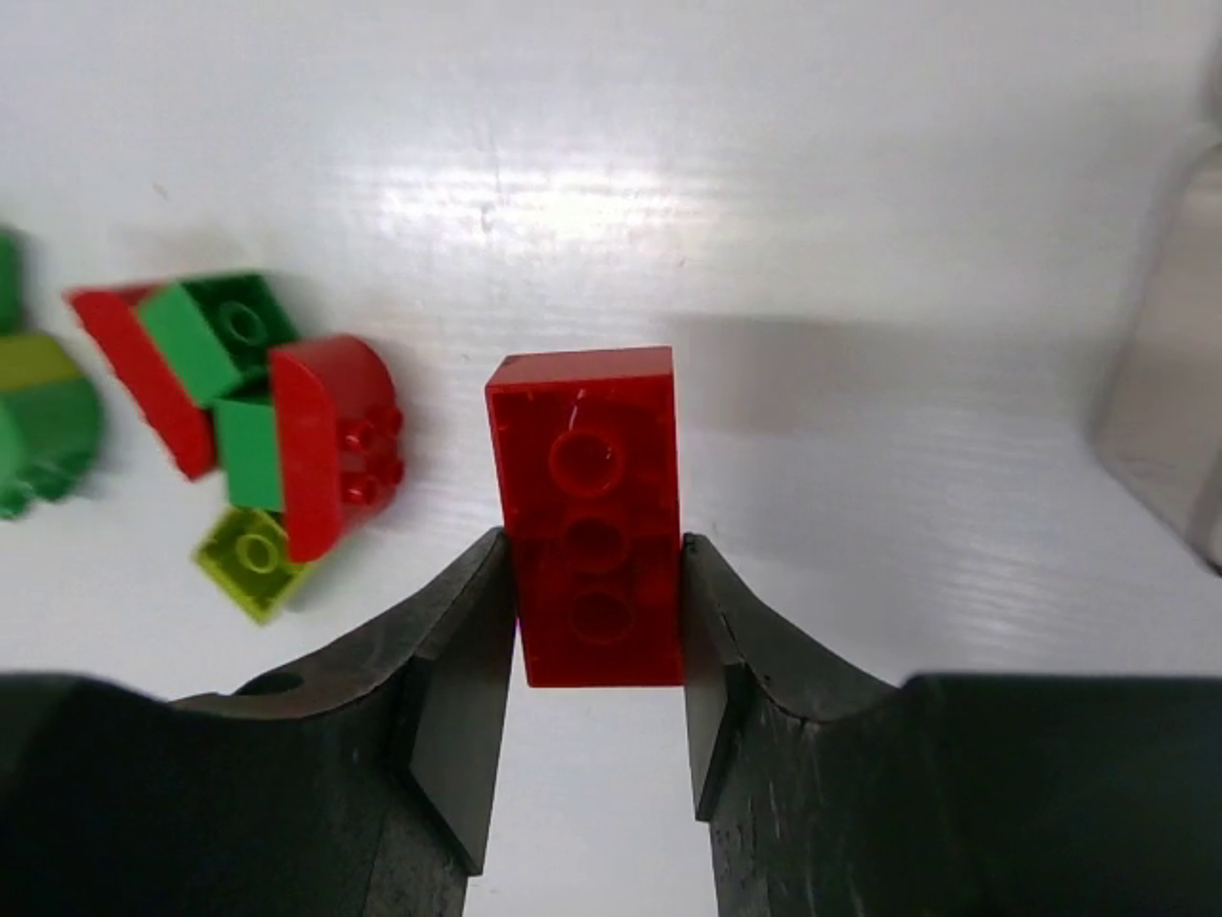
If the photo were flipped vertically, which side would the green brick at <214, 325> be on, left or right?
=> left
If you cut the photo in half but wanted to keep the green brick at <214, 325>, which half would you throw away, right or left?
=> right
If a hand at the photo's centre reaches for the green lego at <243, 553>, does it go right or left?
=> left
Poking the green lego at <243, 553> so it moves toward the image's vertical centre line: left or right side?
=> left
